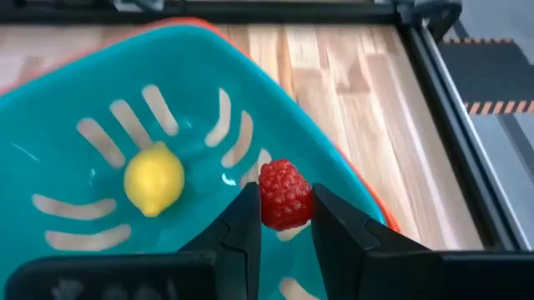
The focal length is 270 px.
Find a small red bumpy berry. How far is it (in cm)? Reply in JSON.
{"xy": [284, 193], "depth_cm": 10.0}
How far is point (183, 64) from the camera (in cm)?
20.3
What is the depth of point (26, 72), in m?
0.28
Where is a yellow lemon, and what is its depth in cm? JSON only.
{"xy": [153, 180], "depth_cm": 19.9}
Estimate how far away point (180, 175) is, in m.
0.22
